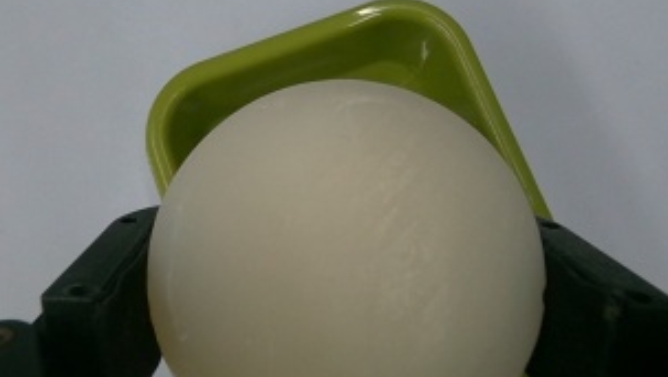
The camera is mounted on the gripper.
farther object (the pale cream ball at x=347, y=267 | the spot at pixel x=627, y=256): The spot at pixel x=627, y=256.
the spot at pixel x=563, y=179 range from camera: 166 mm.
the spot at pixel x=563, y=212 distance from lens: 164 mm.
